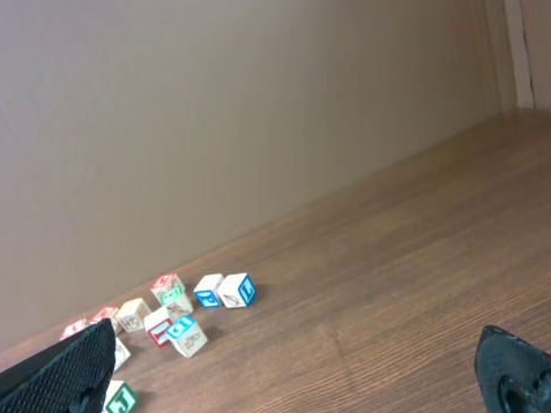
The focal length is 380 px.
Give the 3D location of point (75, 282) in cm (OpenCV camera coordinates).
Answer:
(-32.7, 12.4, 63.1)

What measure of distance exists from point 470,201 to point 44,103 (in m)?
0.59

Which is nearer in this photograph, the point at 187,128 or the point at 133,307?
the point at 133,307

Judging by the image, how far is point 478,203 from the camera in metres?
0.45

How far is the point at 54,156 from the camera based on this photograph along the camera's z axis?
56.3cm

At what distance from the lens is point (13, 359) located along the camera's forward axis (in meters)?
0.60

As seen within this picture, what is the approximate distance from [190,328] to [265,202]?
274 mm

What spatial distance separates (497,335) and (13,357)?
72.8cm

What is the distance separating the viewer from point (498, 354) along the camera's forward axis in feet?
0.27

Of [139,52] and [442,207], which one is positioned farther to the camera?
[139,52]

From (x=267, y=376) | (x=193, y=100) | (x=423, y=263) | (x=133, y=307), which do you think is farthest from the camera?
(x=193, y=100)

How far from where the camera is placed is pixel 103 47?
20.74 inches

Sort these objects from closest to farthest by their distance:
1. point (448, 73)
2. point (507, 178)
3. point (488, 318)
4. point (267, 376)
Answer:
point (488, 318)
point (267, 376)
point (507, 178)
point (448, 73)

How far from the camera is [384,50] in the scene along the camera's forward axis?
1.939ft

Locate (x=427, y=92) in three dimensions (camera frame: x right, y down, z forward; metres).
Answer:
(0.262, -0.195, 0.626)

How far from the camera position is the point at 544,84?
0.59 m

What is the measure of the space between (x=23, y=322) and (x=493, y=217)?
72.5 cm

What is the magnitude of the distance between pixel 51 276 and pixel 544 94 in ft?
2.84

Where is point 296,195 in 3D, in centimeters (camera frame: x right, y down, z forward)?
(3.7, -1.9, 64.5)

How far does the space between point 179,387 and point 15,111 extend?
437mm

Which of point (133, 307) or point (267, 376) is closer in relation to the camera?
point (267, 376)

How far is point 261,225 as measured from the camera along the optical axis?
652 mm

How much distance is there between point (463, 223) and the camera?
0.43m
